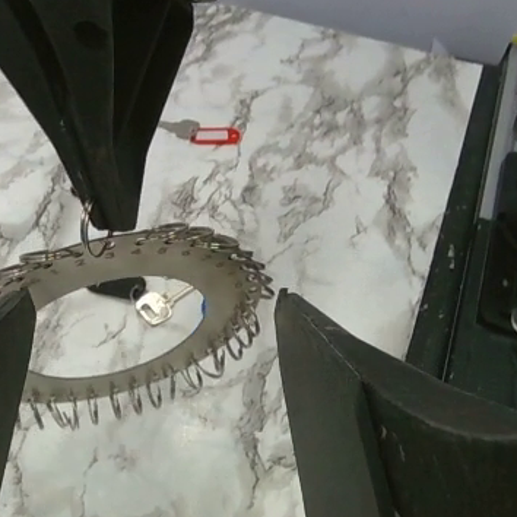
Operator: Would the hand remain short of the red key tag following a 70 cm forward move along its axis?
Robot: No
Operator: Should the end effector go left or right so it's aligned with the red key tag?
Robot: Right
